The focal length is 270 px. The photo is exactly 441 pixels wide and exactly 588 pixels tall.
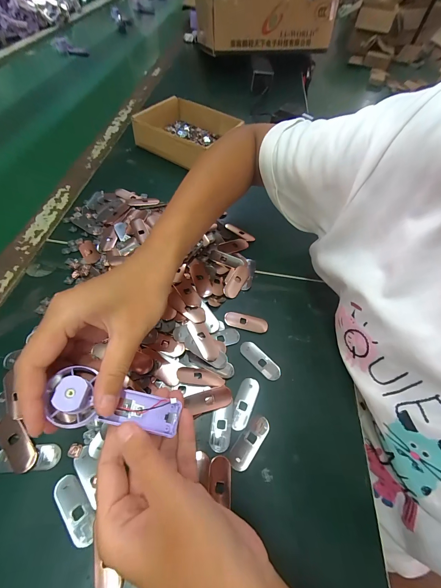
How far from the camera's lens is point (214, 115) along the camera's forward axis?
0.522m

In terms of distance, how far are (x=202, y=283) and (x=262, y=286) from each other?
0.264 ft

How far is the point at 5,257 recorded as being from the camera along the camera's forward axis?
13.40 inches

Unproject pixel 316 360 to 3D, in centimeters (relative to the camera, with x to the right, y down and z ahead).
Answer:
(10.5, 7.3, 29.9)

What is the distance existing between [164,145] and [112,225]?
198 mm

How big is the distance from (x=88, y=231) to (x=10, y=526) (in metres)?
0.313

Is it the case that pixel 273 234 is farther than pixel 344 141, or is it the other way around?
pixel 273 234

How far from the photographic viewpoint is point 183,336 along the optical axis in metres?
0.289

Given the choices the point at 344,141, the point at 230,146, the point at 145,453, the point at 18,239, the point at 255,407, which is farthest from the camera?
the point at 18,239

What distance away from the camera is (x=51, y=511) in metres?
0.207

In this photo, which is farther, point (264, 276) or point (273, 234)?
point (273, 234)

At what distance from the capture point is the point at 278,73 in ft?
2.672

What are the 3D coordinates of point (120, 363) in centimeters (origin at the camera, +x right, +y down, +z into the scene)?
(-6.9, 4.7, 18.3)

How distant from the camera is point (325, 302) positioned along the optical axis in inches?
13.55

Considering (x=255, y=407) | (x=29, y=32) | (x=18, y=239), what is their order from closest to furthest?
(x=255, y=407), (x=18, y=239), (x=29, y=32)

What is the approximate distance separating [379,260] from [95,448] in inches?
11.29

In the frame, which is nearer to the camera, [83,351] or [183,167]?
[83,351]

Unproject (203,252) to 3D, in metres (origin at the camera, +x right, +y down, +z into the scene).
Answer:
(-0.024, -0.056, 0.366)

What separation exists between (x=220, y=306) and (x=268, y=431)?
14.0cm

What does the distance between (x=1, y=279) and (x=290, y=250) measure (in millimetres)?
391

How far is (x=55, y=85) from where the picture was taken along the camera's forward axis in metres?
0.810

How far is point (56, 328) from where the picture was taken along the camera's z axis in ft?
0.543

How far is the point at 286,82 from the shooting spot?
0.855m
